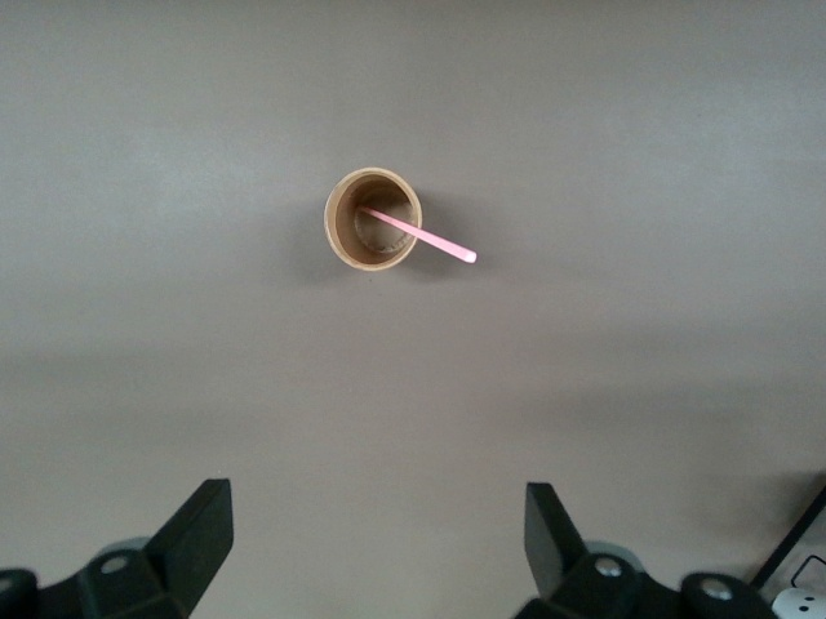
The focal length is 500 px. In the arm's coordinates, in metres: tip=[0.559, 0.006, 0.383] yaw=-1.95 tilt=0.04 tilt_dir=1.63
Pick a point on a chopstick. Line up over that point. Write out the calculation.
Chopstick: pixel (426, 237)
Spot straight below the gripper: (416, 319)
Error right in the picture ≈ 0.013 m
Error up in the picture ≈ 0.086 m
Picture right, in the arm's axes = (cos(yaw), sin(yaw)) = (cos(-1.95), sin(-1.95)) = (-0.370, -0.929)
Picture up, in the arm's axes = (-sin(yaw), cos(yaw)) = (0.929, -0.370)
Move = error right × picture right + error up × picture up = 0.013 × (-0.370, -0.929) + 0.086 × (0.929, -0.370) = (0.075, -0.044) m
Target = tip + move = (0.559, 0.006) + (0.075, -0.044) = (0.634, -0.038) m
Distance to move = √(0.075² + (-0.044)²) = 0.087 m
Lined up before moving (within 0.02 m)? 0.087 ≥ 0.02, so no
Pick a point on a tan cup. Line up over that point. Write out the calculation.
Tan cup: pixel (371, 219)
Spot straight below the gripper: (416, 319)
Error right in the picture ≈ -0.047 m
Error up in the picture ≈ 0.107 m
Picture right, in the arm's axes = (cos(yaw), sin(yaw)) = (cos(-1.95), sin(-1.95)) = (-0.370, -0.929)
Picture up, in the arm's axes = (-sin(yaw), cos(yaw)) = (0.929, -0.370)
Move = error right × picture right + error up × picture up = -0.047 × (-0.370, -0.929) + 0.107 × (0.929, -0.370) = (0.117, 0.004) m
Target = tip + move = (0.559, 0.006) + (0.117, 0.004) = (0.676, 0.010) m
Distance to move = √(0.117² + 0.004²) = 0.117 m
Lined up before moving (within 0.02 m)? 0.117 ≥ 0.02, so no
